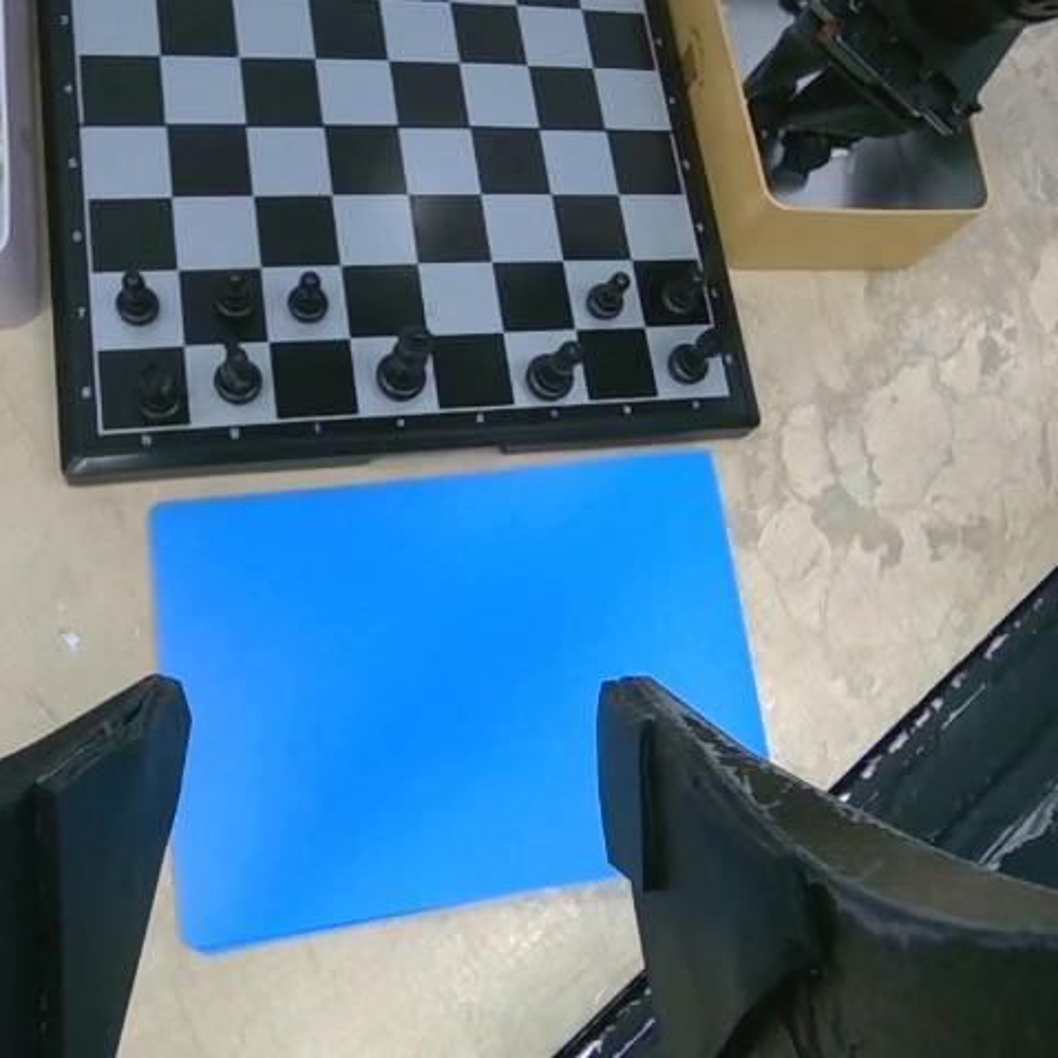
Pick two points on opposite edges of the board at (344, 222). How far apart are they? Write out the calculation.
Physical size ~ 27.7 cm
Endpoints: (51, 239), (708, 202)
Apparent size = sqrt((708 - 51)**2 + (239 - 202)**2) = 658 px
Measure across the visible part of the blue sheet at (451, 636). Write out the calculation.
Physical size ~ 15.7 cm
Endpoints: (435, 478), (478, 897)
Apparent size = sqrt((478 - 435)**2 + (897 - 478)**2) = 421 px
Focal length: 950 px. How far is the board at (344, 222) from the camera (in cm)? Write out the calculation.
Distance from the camera = focal length * physical size / apparent size = 950 * 27.7 / 658 = 40.0 cm
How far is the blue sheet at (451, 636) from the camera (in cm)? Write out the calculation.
Distance from the camera = focal length * physical size / apparent size = 950 * 15.7 / 421 = 35.4 cm
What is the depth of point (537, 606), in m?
0.370
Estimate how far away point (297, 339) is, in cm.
36.7
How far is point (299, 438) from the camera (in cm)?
35.8
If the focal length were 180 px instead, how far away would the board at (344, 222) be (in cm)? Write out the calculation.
Distance from the camera = focal length * physical size / apparent size = 180 * 27.7 / 658 = 7.6 cm
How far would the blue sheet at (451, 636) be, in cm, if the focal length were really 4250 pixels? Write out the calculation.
Distance from the camera = focal length * physical size / apparent size = 4250 * 15.7 / 421 = 158.5 cm
